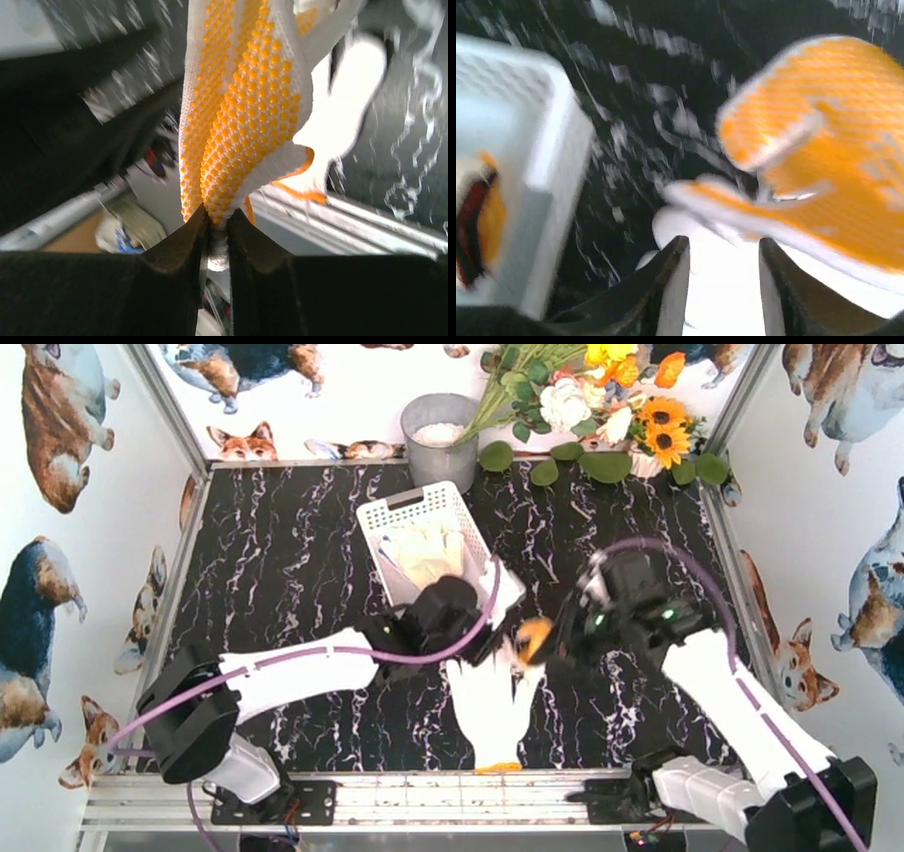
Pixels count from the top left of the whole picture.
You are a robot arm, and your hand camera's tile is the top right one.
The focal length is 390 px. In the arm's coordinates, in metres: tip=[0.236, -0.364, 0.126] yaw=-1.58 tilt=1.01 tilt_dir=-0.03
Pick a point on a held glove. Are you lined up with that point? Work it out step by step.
Held glove: at (873, 184)
Going straight down, the gripper lands at: (719, 249)
Error right in the picture ≈ 0.050 m
Error up in the picture ≈ 0.020 m
Picture right, in the arm's axes = (cos(yaw), sin(yaw)) = (cos(-1.58), sin(-1.58)) = (-0.009, -1.000)
Picture up, in the arm's axes = (-sin(yaw), cos(yaw)) = (1.000, -0.009)
Move = error right × picture right + error up × picture up = 0.050 × (-0.009, -1.000) + 0.020 × (1.000, -0.009) = (0.020, -0.050) m
Goal = tip + move = (0.236, -0.364) + (0.020, -0.050) = (0.256, -0.414) m
Distance to move = √(0.020² + (-0.050)²) = 0.054 m
Lined up (within 0.02 m)? 0.054 ≥ 0.02, so no
